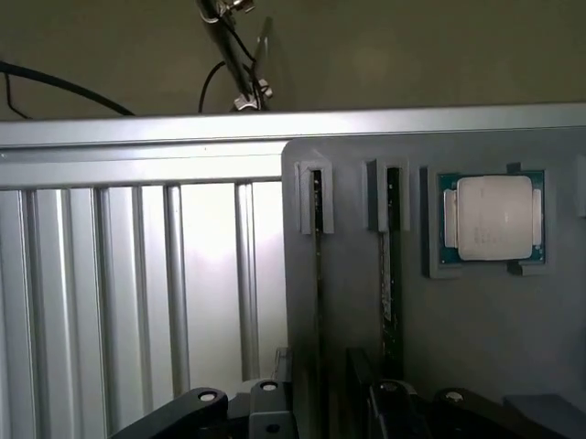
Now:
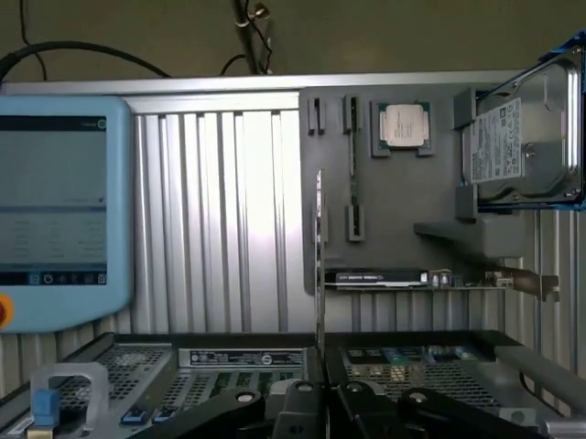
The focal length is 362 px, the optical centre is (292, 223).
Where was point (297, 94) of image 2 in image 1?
[281, 150]
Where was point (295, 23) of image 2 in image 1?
[298, 20]
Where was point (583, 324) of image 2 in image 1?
out of view
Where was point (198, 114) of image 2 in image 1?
[97, 188]
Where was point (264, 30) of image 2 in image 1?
[262, 29]
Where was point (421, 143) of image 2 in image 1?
[528, 253]
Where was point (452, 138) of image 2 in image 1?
[583, 234]
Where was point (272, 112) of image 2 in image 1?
[237, 183]
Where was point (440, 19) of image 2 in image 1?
[470, 13]
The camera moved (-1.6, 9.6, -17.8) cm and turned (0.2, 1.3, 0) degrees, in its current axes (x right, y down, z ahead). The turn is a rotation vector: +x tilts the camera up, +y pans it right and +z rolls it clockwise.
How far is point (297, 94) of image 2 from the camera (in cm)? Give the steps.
Match in image 1: (281, 150)
Lens distortion: small
With the camera's turn undone = (281, 150) rotated by (-0.2, -1.3, 0) degrees = (273, 151)
Shift in y = 151 - 94 = 57 px
Pixels from centre = 151 - 223 = -72 px
Depth = (focal length * move down - pixels from centre * move ahead) / shift = (362 * 9.6 - (-72) * (-17.8)) / 57 = (3475.2 - 1281.6) / 57 = 2193.6 / 57 = 38.5 cm
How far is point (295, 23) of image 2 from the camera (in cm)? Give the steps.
Match in image 1: (298, 20)
Lens distortion: small
With the camera's turn undone = (298, 20) rotated by (-0.2, -1.3, 0) degrees = (290, 22)
Shift in x = 290 - 295 = -5 px, too small to triangulate
Estimated depth: about 123.1 cm
